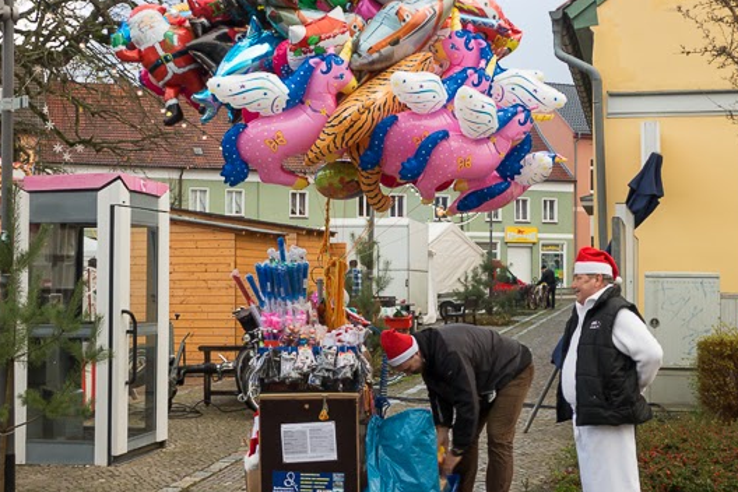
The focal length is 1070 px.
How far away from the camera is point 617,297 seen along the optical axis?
600 centimetres

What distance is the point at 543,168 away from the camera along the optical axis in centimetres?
733

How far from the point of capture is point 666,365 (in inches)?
443

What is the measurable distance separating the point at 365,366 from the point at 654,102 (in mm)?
7786

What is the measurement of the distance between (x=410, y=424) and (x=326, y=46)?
2437 millimetres

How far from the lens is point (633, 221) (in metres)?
13.0

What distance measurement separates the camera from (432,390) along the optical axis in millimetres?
6752

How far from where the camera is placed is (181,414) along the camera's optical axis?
13.4 metres

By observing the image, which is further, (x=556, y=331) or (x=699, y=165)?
(x=556, y=331)

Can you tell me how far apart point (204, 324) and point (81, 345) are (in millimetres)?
9513

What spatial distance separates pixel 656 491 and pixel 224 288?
12.9 m

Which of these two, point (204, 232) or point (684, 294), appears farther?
point (204, 232)

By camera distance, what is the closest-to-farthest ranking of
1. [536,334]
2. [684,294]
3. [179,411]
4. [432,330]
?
[432,330]
[684,294]
[179,411]
[536,334]

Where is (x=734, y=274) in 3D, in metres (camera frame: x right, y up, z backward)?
(4.50, -0.35, -13.15)

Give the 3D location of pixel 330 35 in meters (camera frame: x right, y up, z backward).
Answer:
(-0.24, 1.33, -6.74)

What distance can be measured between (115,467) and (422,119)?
206 inches

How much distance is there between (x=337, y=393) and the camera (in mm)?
6776

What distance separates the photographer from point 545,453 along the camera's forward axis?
32.9 feet

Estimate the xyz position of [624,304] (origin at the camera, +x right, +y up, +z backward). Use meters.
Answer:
(1.42, -0.32, -5.96)

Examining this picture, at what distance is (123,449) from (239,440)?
158 centimetres

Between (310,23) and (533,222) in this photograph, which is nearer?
(310,23)

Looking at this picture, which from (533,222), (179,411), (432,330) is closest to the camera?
(432,330)

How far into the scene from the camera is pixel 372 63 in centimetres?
671
